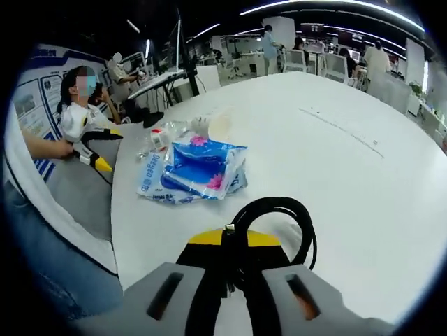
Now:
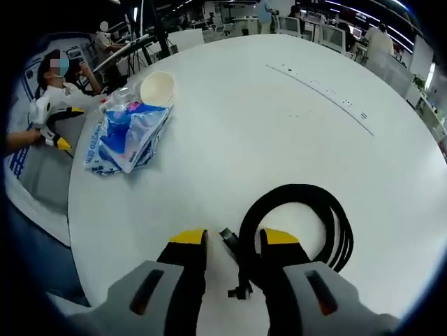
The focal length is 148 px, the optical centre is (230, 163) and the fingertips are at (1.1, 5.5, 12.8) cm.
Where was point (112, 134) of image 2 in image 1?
[179, 165]
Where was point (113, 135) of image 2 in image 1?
[182, 166]
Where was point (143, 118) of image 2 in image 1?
[234, 153]
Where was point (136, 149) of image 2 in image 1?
[229, 180]
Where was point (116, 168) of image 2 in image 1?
[198, 196]
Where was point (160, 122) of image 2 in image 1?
[243, 158]
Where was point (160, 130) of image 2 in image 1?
[243, 165]
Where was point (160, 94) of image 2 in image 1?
[221, 132]
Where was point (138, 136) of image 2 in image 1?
[230, 169]
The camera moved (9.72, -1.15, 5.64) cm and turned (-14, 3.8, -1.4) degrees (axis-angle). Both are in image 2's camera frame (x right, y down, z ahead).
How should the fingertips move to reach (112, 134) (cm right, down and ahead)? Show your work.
In image 1: (179, 165)
Lens distortion: too large to triangulate
Depth ≈ 18.5 cm
Right of the camera ≈ -20.0 cm
Down from the camera ≈ -4.9 cm
Offset = (right, down, depth) - fingertips = (-20.0, -4.9, 18.5) - (1.1, 5.5, 12.8) = (-21.1, -10.4, 5.7) cm
Between the fingers? no
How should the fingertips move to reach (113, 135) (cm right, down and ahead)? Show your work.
In image 1: (182, 166)
Lens distortion: too large to triangulate
Depth ≈ 18.3 cm
Right of the camera ≈ -19.4 cm
Down from the camera ≈ -4.7 cm
Offset = (right, down, depth) - fingertips = (-19.4, -4.7, 18.3) - (1.1, 5.5, 12.8) = (-20.5, -10.2, 5.5) cm
Between the fingers? no
